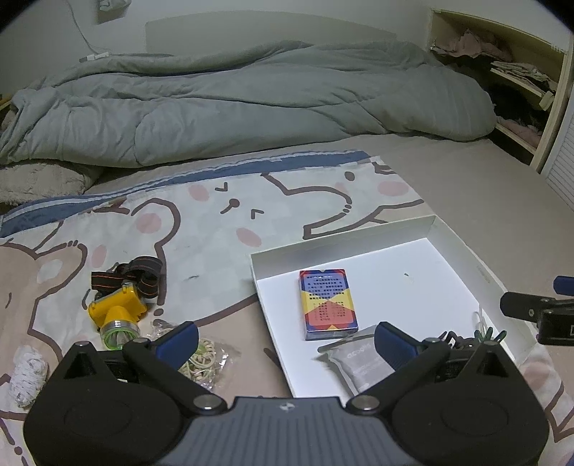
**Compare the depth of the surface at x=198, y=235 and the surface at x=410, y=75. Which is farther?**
surface at x=410, y=75

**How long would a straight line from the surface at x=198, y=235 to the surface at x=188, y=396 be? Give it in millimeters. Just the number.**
361

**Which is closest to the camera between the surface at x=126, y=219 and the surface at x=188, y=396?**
surface at x=188, y=396

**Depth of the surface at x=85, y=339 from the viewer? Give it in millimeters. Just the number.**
270

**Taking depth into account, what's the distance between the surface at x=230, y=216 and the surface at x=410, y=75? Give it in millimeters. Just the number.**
960

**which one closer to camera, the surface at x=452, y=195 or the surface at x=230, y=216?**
surface at x=230, y=216

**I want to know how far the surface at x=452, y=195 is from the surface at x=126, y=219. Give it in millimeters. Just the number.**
706

